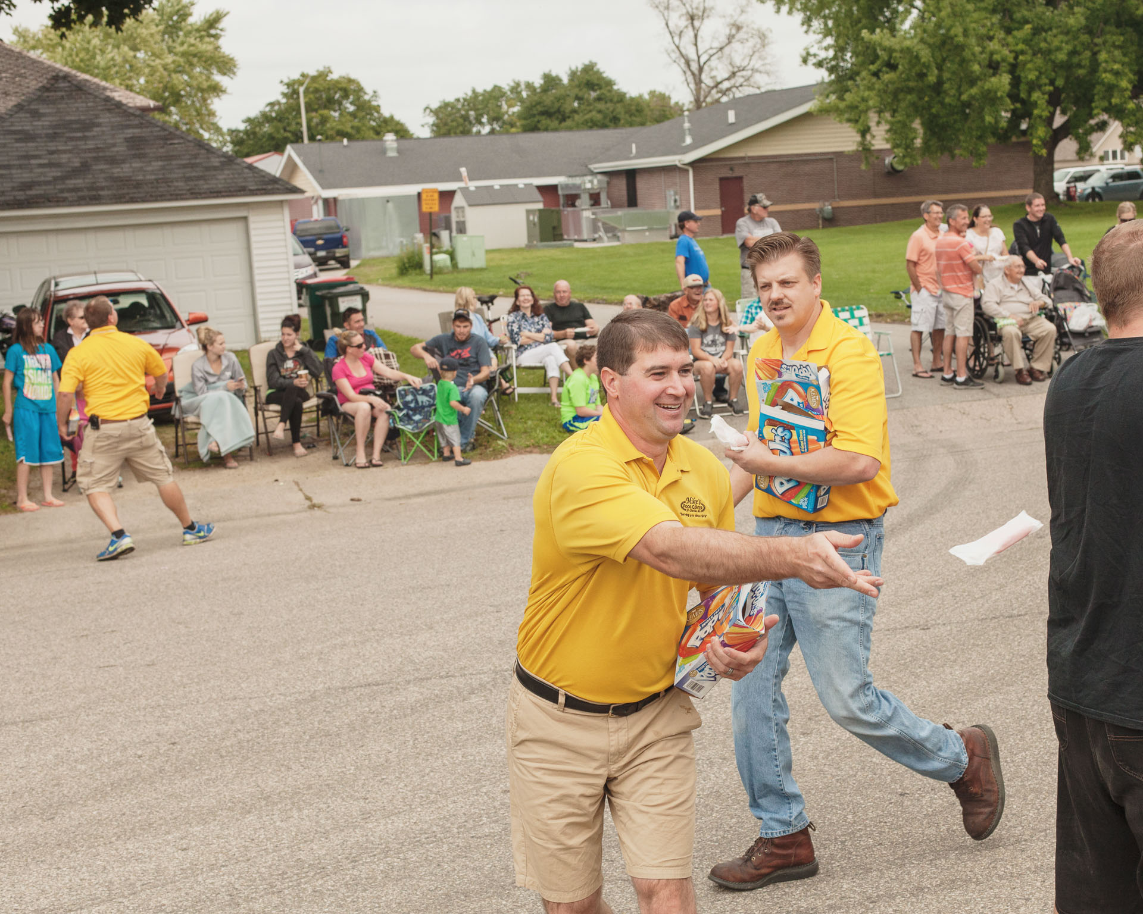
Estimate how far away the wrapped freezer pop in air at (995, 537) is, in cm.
307.4
